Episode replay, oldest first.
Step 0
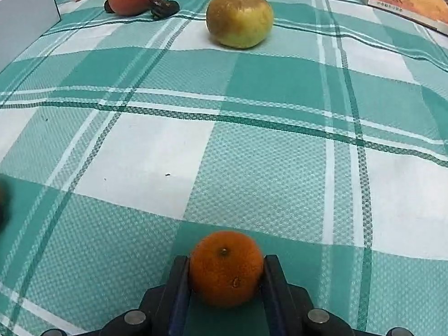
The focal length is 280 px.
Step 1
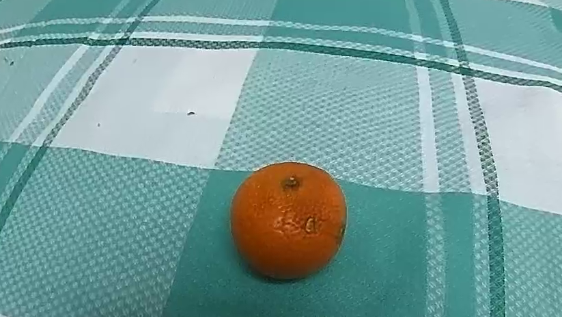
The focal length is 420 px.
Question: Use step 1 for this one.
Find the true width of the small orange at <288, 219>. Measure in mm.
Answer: 31

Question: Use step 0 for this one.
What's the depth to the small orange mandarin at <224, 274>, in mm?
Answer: 102

